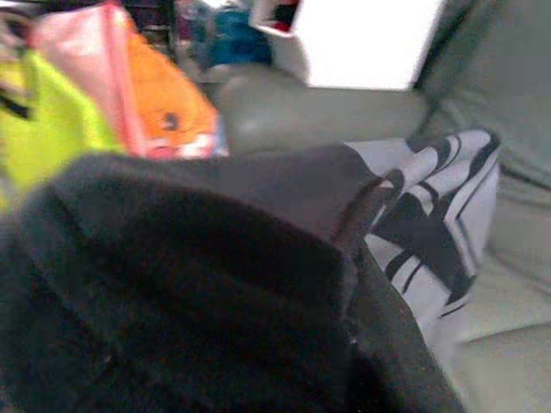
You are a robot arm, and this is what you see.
[INFO] sensor-to-spot at [507, 375] distance: 464 millimetres
[INFO] distance the spot at [269, 30] to the spot at [491, 326]: 851 millimetres
[INFO] relative depth the spot at [332, 83] wrt the spot at [491, 326]: 322 millimetres
[INFO] the spot at [518, 341] or the spot at [446, 90] nearer camera: the spot at [518, 341]
[INFO] dist the spot at [364, 71] to the spot at [518, 341]: 644 millimetres
[INFO] the spot at [364, 71] z distance from camera: 850 millimetres
[INFO] camera-to-spot at [269, 30] distance: 938 millimetres
[INFO] dist the spot at [446, 90] to the spot at [332, 83]: 293 millimetres
